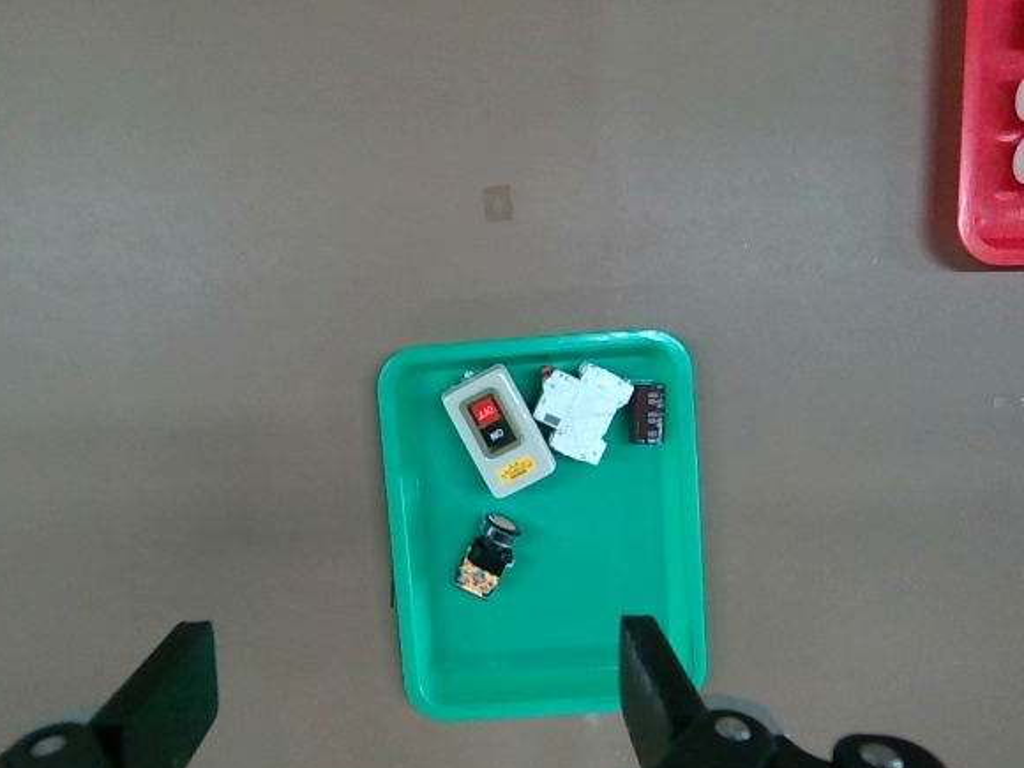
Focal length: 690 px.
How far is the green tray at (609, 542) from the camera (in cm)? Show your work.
Physical size ≈ 33.1 cm
Edge pixels: (531, 337), (558, 714)
Apparent size = √((558 − 531)² + (714 − 337)²) = 378 px
Distance from the camera = focal length × physical size ÷ apparent size = 690 × 33.1 ÷ 378 = 60.4 cm
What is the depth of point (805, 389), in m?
0.593
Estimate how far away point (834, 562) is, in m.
0.605
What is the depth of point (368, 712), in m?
0.632
